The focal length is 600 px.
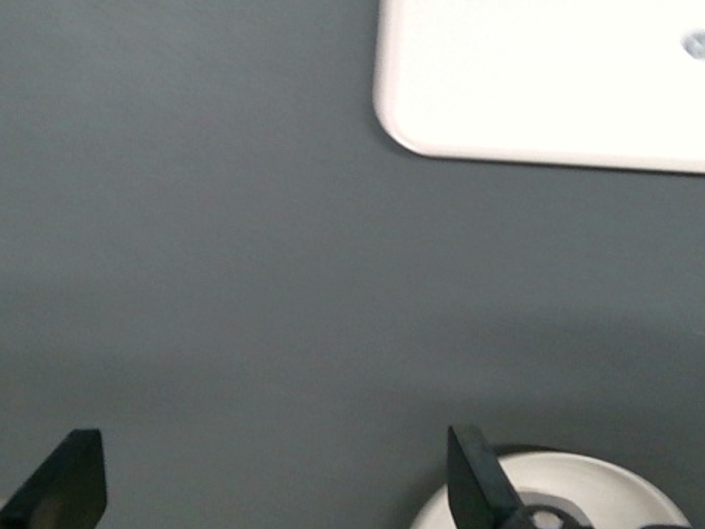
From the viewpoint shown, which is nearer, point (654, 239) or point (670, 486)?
point (654, 239)

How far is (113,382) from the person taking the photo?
1.470 ft

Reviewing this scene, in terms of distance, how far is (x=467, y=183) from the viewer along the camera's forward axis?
0.408m

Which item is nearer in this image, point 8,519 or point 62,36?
point 8,519

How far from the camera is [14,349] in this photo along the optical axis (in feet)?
1.470

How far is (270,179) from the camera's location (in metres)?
0.414

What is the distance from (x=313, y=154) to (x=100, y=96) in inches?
6.24

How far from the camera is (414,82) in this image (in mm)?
394

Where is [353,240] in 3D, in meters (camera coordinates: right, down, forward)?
(0.000, -0.017, 0.419)

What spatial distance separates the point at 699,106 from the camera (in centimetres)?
38.9

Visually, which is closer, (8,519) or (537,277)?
(8,519)

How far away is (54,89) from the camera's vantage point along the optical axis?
41.1 centimetres

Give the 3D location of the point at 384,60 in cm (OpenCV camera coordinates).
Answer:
(2.1, -13.6, 39.4)

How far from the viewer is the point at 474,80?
392mm

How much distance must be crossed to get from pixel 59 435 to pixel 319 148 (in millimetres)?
303

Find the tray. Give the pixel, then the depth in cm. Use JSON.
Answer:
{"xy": [588, 5], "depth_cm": 38.1}

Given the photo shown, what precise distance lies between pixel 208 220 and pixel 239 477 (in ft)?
0.648

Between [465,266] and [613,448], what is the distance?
0.167 m
